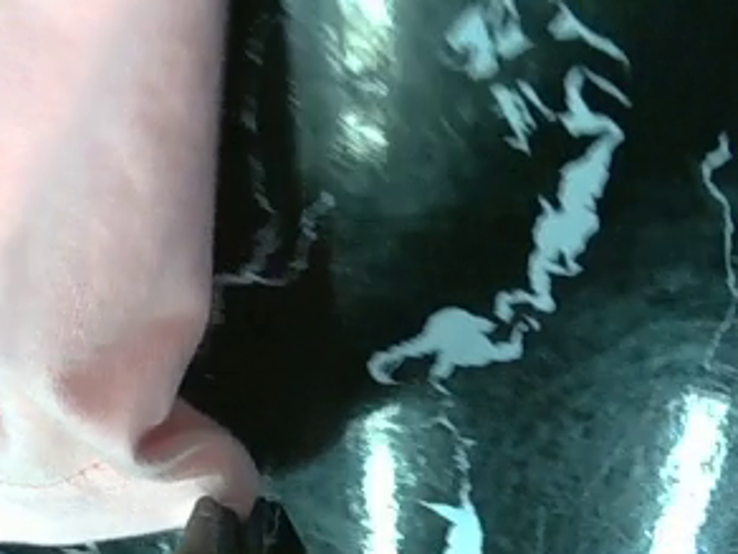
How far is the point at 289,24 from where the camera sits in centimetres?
11.6

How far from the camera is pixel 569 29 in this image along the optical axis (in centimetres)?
10.6

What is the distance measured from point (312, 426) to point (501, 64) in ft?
0.217

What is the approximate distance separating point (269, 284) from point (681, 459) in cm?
5.9

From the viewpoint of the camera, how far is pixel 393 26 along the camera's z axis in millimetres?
113

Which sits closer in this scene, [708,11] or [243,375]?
[708,11]

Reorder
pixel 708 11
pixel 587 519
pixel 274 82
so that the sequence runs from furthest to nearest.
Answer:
1. pixel 587 519
2. pixel 274 82
3. pixel 708 11

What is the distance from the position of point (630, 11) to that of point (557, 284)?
33 millimetres

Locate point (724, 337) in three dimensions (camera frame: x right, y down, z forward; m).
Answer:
(0.041, 0.007, 0.120)

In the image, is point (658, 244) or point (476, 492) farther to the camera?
point (476, 492)

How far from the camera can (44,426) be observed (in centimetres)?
15.2

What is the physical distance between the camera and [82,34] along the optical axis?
121 mm

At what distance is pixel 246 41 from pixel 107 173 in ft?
0.081

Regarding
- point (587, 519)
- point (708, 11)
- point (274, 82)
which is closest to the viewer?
point (708, 11)

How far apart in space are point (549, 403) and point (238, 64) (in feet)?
0.194

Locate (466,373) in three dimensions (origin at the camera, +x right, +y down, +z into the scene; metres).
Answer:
(0.013, 0.013, 0.136)

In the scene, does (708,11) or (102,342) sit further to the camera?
(102,342)

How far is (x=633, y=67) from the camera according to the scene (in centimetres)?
10.6

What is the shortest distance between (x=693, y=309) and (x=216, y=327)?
0.067 metres

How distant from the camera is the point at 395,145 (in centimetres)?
12.0

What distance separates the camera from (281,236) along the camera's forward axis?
134 millimetres

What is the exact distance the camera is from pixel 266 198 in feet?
0.431

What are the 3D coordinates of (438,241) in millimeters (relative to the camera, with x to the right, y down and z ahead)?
(8, -4, 126)
